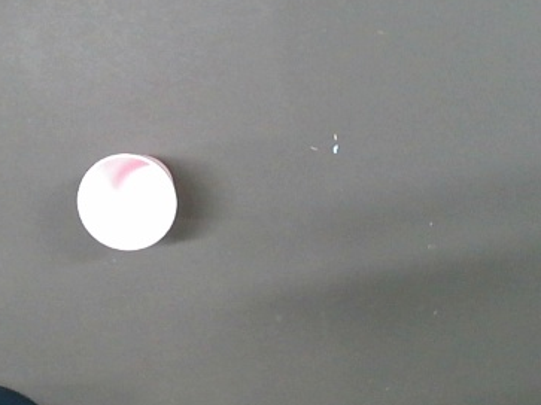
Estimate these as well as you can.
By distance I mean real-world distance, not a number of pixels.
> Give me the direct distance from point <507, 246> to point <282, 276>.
about 20.4 cm
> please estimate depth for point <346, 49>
about 50.0 cm
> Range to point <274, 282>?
about 53.5 cm
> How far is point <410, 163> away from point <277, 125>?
about 12.1 cm
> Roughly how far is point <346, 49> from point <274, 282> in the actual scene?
about 21.3 cm
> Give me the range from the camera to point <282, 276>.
about 53.4 cm
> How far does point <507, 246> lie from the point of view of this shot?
about 54.2 cm
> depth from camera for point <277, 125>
about 50.9 cm
